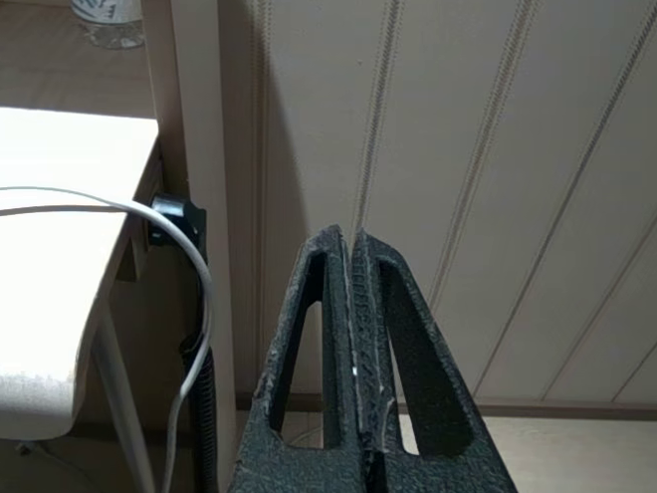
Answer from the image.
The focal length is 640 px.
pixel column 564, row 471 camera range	1093 millimeters
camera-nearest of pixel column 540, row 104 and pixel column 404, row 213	Pixel column 540, row 104
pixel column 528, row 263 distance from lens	888 millimeters
